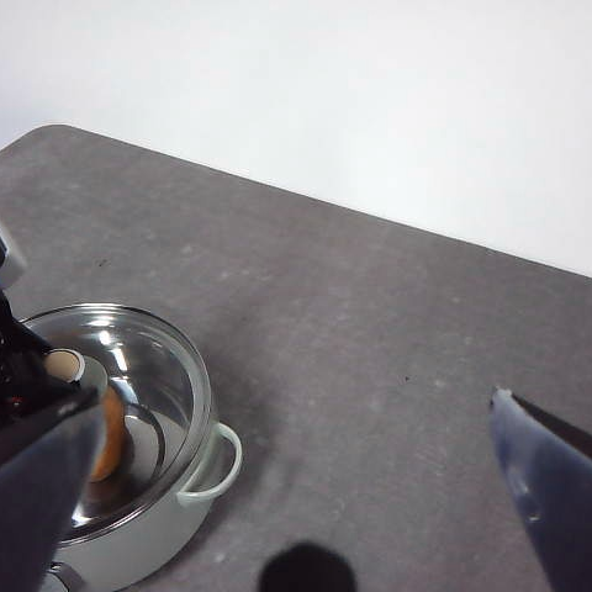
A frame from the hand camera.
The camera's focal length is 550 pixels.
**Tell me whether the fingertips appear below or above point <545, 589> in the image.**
Above

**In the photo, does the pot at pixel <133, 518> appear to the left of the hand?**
Yes

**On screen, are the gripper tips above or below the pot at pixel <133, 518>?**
Above

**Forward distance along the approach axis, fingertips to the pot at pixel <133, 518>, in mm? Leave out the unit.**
218

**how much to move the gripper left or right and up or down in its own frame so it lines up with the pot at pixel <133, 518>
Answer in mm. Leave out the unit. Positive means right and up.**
(-124, -240)

